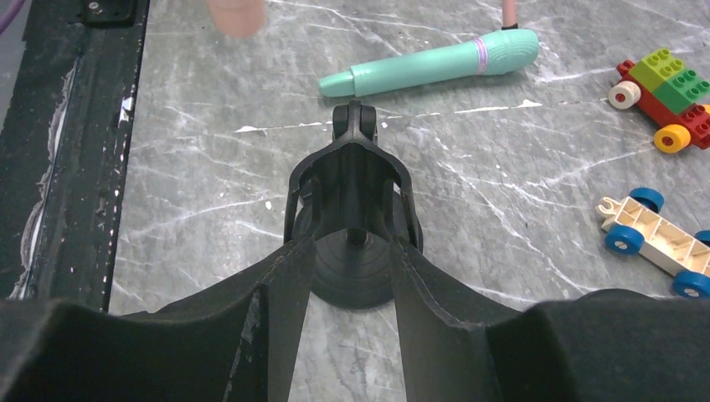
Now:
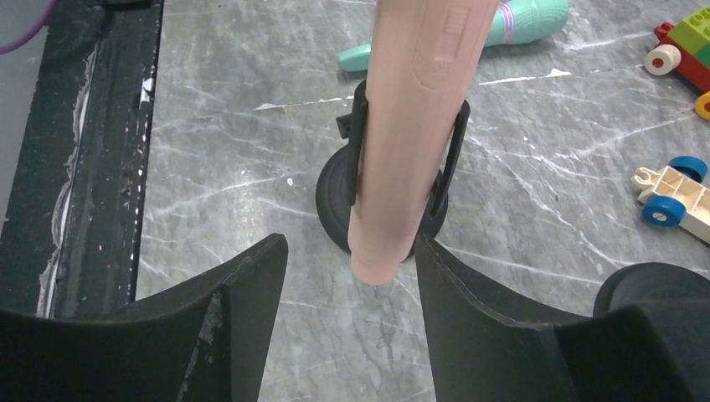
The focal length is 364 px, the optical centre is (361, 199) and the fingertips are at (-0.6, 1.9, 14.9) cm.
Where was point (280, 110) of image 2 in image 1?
[261, 133]
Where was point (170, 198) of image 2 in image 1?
[146, 219]
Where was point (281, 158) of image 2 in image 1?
[260, 181]
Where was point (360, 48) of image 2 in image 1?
[341, 74]
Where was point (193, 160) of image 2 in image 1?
[172, 181]
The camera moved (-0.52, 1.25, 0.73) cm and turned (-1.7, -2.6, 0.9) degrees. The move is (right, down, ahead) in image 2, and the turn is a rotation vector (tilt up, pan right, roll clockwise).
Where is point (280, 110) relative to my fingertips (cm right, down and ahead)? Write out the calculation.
Match in image 1: (261, 133)
Lens distortion: small
With the camera's turn undone = (261, 133) rotated by (1.7, 2.6, -0.9) degrees = (277, 124)
Parallax in y = 124 - 110 = 14 px
Pixels from centre = 124 - 199 = -75 px
Depth = (focal length * move down - pixels from centre * move ahead) / parallax = (364 * 1.25 - (-75) * 0.73) / 14 = (455 - (-54.75)) / 14 = 509.75 / 14 = 36.4 cm
Right of the camera = (x - centre x) * depth / focal length = (280 - 361) * 36.4 / 364 = -8.1 cm
Down from the camera = (y - centre y) * depth / focal length = (110 - 199) * 36.4 / 364 = -8.9 cm
Offset = (right, down, depth) - fingertips = (-8.1, -8.9, 36.4) - (-0.6, 1.9, 14.9) = (-7.5, -10.8, 21.5) cm
Is that point where the fingertips would close? no
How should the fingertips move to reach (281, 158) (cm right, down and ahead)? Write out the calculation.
Match in image 1: (260, 181)
Lens distortion: small
With the camera's turn undone = (260, 181) rotated by (1.7, 2.6, -0.9) degrees = (277, 172)
Parallax in y = 172 - 158 = 14 px
Pixels from centre = 172 - 199 = -27 px
Depth = (focal length * move down - pixels from centre * move ahead) / parallax = (364 * 1.25 - (-27) * 0.73) / 14 = (455 - (-19.71)) / 14 = 474.71 / 14 = 33.9 cm
Right of the camera = (x - centre x) * depth / focal length = (281 - 361) * 33.9 / 364 = -7.5 cm
Down from the camera = (y - centre y) * depth / focal length = (158 - 199) * 33.9 / 364 = -3.8 cm
Offset = (right, down, depth) - fingertips = (-7.5, -3.8, 33.9) - (-0.6, 1.9, 14.9) = (-6.9, -5.7, 19.0) cm
Is that point where the fingertips would close? no
